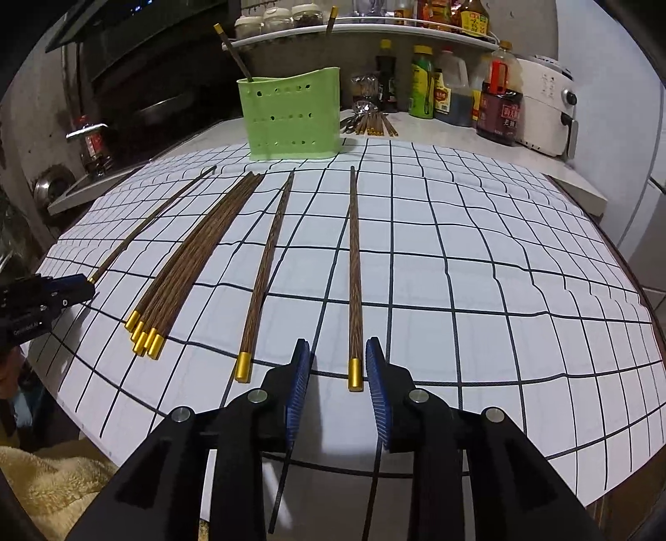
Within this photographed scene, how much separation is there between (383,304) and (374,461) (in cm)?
9.1

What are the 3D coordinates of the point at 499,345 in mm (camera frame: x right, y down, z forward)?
(98, 37, 128)

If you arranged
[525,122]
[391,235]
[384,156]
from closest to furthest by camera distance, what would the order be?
[391,235]
[384,156]
[525,122]

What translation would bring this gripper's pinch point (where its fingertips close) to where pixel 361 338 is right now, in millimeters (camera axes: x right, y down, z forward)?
(12, -7, 9)

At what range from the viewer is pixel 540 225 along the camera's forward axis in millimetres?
220

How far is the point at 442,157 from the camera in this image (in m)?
0.35

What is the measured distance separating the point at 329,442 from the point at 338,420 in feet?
0.04

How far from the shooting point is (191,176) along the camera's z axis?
13.09 inches

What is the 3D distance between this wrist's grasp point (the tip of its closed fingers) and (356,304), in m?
0.04

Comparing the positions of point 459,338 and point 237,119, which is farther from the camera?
point 237,119

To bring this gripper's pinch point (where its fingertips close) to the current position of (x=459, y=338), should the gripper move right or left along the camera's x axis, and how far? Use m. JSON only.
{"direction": "right", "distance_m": 0.070}

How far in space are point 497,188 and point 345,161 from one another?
210mm

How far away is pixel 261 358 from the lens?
0.435ft

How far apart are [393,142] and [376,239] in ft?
0.98

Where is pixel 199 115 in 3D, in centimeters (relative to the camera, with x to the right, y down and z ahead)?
(-48.6, -59.8, 66.7)

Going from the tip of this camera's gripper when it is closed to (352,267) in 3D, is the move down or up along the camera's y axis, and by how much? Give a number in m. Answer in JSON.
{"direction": "up", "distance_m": 0.048}

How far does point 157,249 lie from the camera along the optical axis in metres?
0.21

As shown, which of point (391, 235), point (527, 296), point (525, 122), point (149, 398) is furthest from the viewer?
point (525, 122)

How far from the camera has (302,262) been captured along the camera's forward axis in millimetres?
183

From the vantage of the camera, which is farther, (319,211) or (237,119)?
(237,119)

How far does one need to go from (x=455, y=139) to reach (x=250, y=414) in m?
0.60

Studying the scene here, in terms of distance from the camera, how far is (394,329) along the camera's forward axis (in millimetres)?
143

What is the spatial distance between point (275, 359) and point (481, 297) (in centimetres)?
13.6

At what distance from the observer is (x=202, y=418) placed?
0.215 ft

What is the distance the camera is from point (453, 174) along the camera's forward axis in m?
0.29

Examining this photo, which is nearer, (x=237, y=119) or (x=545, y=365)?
(x=545, y=365)

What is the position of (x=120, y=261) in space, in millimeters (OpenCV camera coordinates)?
(-230, -24, 200)
